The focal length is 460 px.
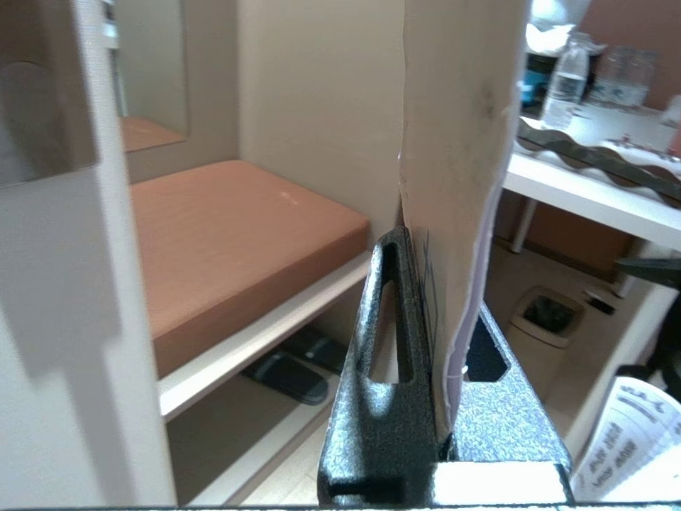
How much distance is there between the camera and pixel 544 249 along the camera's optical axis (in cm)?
196.0

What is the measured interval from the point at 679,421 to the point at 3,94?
0.455m

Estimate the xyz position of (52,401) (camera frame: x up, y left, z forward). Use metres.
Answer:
(-0.119, 0.234, 0.390)

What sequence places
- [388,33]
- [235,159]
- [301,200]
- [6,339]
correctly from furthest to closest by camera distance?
[235,159], [301,200], [388,33], [6,339]

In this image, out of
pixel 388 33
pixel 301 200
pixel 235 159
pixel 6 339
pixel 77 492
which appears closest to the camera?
pixel 6 339

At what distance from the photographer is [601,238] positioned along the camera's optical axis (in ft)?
5.924

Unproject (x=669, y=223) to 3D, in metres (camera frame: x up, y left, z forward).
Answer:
(0.051, -0.527, 0.704)

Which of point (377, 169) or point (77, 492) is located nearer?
point (77, 492)

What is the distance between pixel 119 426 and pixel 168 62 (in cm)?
83.4

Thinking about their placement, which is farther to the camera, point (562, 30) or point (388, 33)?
point (562, 30)

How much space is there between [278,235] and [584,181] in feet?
1.920

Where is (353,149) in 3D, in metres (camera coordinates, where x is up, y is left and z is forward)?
(0.232, -0.030, 1.016)

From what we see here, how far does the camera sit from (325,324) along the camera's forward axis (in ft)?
4.217

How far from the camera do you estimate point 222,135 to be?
1174mm

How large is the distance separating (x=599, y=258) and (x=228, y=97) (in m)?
1.554

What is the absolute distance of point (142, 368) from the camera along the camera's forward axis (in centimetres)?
45.8

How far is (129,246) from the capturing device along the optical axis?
39.7 centimetres

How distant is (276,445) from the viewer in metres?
1.028

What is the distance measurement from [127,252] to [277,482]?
80.0 centimetres

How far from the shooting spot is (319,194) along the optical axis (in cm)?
112.3

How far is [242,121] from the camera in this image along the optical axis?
1190 millimetres

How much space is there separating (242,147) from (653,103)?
133.8 centimetres

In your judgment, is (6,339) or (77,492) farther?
(77,492)
